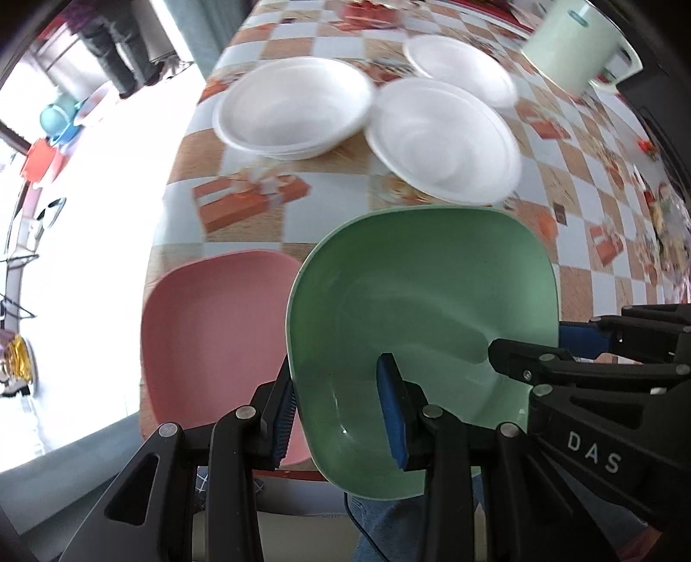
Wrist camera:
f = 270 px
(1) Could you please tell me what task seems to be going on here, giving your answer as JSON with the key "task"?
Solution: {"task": "handling a green plate with a gripper over a table set with other dishes"}
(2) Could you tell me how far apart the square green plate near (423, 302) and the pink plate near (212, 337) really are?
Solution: Straight line: 163 millimeters.
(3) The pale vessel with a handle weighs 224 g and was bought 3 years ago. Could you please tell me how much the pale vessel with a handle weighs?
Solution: The pale vessel with a handle weighs 224 g.
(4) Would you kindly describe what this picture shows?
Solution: A black gripper is at a green square-shaped plate above a table with a checked, patterned cover, where a pink plate, white bowls and a pale mug-like vessel with a handle also sit.
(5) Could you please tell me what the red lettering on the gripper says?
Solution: The lettering on the gripper is white rather than red, and it reads "DAS".
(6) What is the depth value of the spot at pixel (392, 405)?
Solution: I'd estimate 85 millimeters.
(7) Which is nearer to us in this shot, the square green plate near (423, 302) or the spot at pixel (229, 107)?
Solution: The square green plate near (423, 302), by the look of it.
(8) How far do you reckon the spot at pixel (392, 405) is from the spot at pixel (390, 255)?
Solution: Straight line: 68 millimeters.
